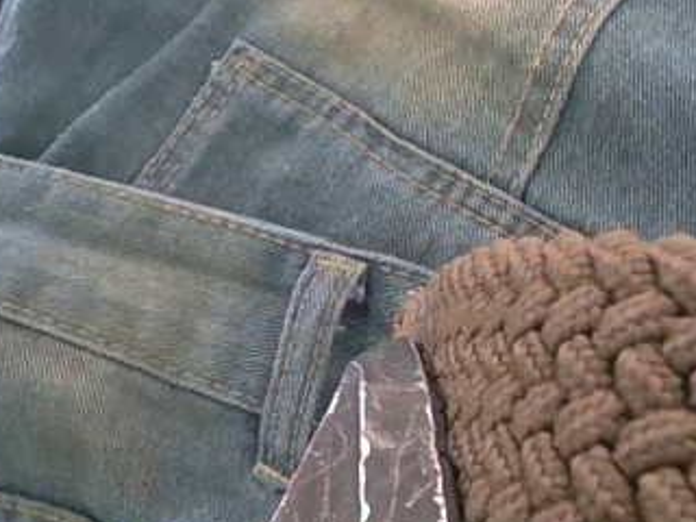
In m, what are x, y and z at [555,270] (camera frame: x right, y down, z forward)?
(0.019, 0.001, 0.078)

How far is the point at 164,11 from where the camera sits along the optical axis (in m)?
0.253

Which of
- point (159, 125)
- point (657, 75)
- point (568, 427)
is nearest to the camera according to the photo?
point (568, 427)

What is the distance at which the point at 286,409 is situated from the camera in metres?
0.187

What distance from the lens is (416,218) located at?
0.206 m

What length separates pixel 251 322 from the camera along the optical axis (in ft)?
0.651

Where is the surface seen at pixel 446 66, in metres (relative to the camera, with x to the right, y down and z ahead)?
(0.025, -0.049, 0.216)

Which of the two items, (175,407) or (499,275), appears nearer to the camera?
(499,275)

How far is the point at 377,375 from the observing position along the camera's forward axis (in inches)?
3.20

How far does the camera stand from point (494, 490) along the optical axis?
68mm

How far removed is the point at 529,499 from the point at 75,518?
0.521 ft

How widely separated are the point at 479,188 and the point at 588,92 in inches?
1.33

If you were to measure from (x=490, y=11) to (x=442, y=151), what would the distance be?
37 mm

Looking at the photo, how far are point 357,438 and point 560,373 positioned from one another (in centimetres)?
1.8

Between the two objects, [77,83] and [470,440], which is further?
[77,83]

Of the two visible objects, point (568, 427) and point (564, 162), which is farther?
point (564, 162)

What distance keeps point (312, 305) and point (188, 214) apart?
0.140 feet

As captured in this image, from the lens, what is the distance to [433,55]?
0.218 meters

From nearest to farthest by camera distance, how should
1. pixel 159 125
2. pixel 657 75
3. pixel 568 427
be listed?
1. pixel 568 427
2. pixel 657 75
3. pixel 159 125

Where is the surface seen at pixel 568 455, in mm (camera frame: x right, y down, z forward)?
(17, 15, 65)

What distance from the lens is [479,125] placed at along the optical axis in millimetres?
209

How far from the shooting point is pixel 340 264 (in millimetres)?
196

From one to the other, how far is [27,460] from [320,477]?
153mm
